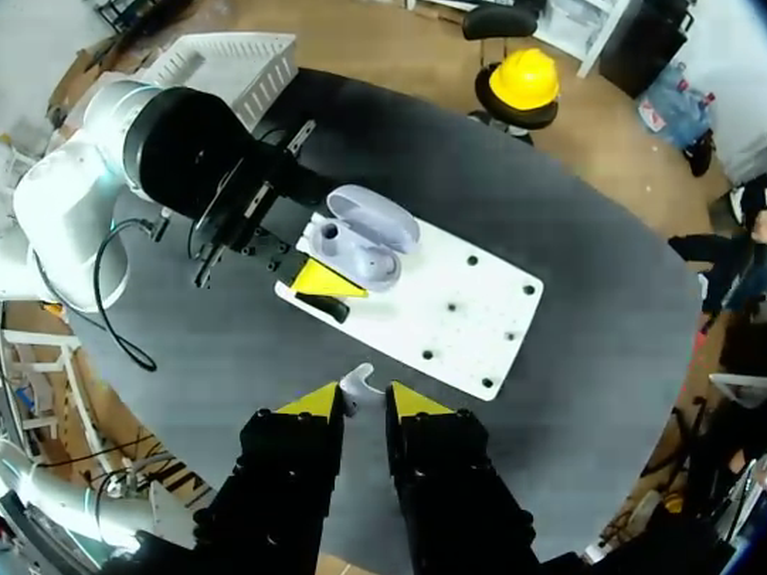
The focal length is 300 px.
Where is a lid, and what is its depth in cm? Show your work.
Position in the image: (370, 214)
Edge pixels: (329, 195), (419, 240)
Size in the image = √((419 - 329)² + (240 - 195)²) = 101 px
Actual size ≈ 4.8 cm
Depth = focal length · actual size / size in the image = 300 · 4.8 / 101 = 14.3 cm
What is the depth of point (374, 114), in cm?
39.0
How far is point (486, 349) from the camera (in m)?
0.326
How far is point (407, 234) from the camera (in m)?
0.137
